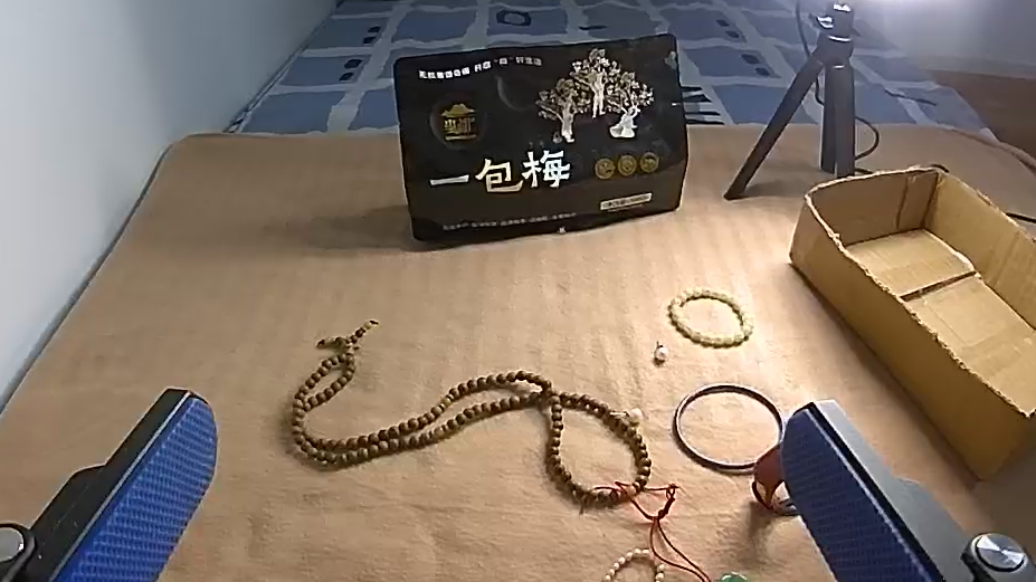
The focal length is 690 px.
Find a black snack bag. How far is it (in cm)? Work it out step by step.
Pixel: (518, 139)
Endpoints: (402, 152), (684, 120)
Apparent size = sqrt((684 - 402)^2 + (152 - 120)^2) = 284 px
True size ≈ 23.6 cm
Depth = focal length * true size / apparent size = 690 * 23.6 / 284 = 57.3 cm
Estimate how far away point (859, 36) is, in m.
1.057
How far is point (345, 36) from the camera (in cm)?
110.9
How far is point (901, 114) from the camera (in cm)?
77.8
